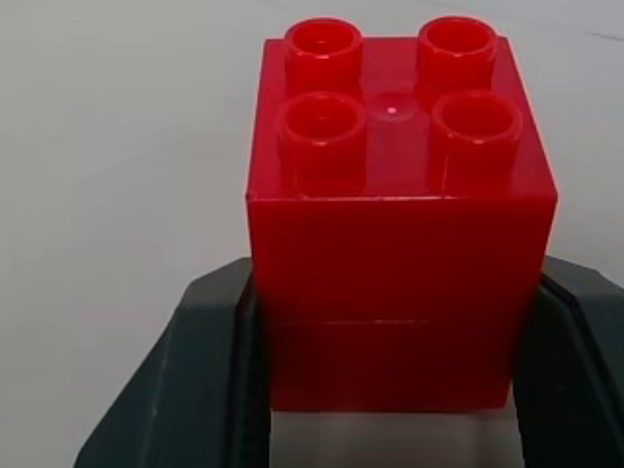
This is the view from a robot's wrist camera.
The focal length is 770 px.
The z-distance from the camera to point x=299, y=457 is 3.8 inches.
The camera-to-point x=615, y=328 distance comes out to 2.8 inches.
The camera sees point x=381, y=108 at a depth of 3.4 inches.
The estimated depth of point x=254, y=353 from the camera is 3.0 inches.
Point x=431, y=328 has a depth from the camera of 3.4 inches.
